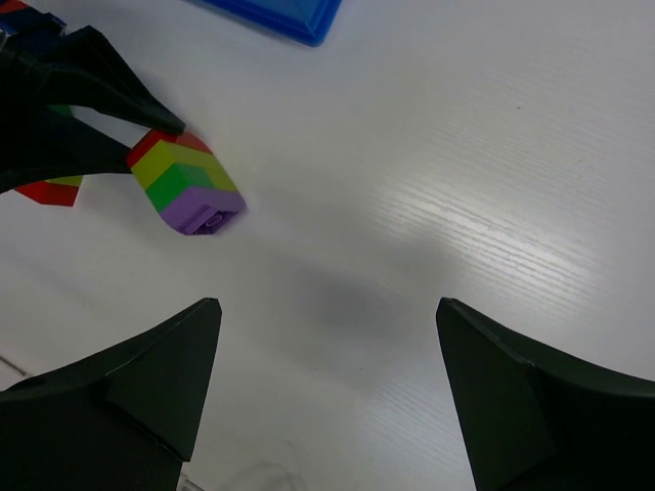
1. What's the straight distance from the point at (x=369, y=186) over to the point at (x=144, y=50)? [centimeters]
roughly 22.7 cm
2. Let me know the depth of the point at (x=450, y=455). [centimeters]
roughly 29.3 cm
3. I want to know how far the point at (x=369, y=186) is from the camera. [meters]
roughly 0.299 m
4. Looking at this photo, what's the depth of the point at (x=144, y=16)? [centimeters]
roughly 33.7 cm
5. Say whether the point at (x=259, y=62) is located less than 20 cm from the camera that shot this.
nope
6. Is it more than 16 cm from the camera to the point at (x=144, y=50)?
yep
